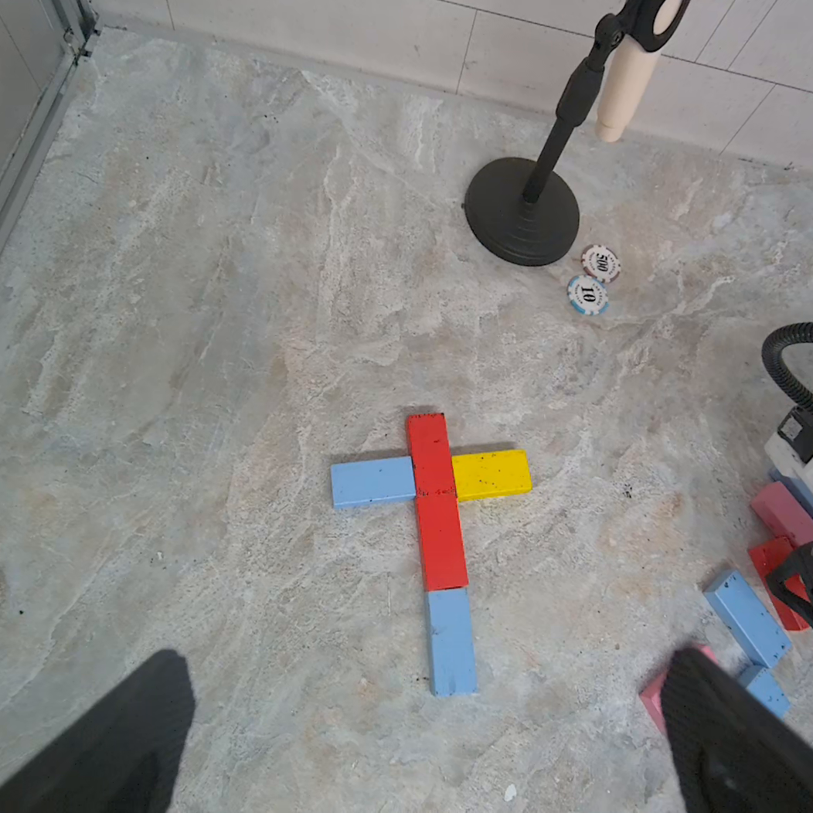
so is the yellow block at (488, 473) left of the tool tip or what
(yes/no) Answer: No
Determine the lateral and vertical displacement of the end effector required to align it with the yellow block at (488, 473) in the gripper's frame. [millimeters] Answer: The sideways and vertical offset from the gripper's axis to the yellow block at (488, 473) is 44 mm to the right and 149 mm down.
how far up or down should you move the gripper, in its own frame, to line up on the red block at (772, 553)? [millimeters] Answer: The up/down offset of the red block at (772, 553) from the tool axis, in the end effector's frame, is 214 mm down.
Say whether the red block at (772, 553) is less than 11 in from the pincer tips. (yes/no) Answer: No
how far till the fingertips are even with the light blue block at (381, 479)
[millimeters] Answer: About 235 mm, forward only.
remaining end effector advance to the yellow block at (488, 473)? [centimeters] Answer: 24.8 cm along the approach axis.
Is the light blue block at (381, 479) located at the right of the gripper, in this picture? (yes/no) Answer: No
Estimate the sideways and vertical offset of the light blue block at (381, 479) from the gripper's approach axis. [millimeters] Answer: It's 34 mm to the left and 143 mm down in the gripper's frame.
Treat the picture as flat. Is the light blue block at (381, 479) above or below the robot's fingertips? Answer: In the picture, the light blue block at (381, 479) is above the robot's fingertips.
